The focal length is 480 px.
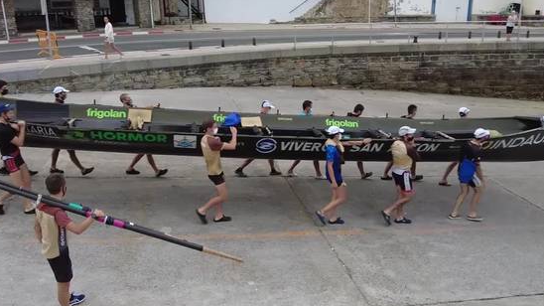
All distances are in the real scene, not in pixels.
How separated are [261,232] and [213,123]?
1.69 meters

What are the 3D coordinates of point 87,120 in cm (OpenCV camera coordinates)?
(-328, -57, 849)

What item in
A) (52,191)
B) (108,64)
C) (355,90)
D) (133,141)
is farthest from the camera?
(355,90)

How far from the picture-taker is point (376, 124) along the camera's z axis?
8.98m

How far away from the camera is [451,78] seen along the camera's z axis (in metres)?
21.7

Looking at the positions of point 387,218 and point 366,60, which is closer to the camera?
point 387,218

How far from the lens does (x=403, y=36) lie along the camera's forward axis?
24675 millimetres

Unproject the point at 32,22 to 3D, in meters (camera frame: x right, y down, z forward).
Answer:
(-14.39, -7.83, 28.33)

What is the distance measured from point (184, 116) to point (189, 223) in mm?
2456

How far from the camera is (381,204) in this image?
323 inches

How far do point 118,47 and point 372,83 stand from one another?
11.0 metres

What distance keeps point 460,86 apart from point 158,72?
13.5 m

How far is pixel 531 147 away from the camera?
25.6 ft

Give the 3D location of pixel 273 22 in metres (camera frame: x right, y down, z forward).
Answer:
(0.10, -9.24, 33.96)

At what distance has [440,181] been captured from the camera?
31.0ft

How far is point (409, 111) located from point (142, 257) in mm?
5547

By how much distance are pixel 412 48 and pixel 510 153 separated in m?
14.0

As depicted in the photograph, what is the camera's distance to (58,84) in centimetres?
1473

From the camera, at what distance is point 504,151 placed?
25.2 ft

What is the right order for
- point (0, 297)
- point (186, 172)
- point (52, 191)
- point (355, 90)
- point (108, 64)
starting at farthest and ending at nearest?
point (355, 90), point (108, 64), point (186, 172), point (0, 297), point (52, 191)

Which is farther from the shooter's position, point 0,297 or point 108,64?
point 108,64

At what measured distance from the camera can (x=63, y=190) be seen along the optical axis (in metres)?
4.38

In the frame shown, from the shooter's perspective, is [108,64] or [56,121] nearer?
[56,121]
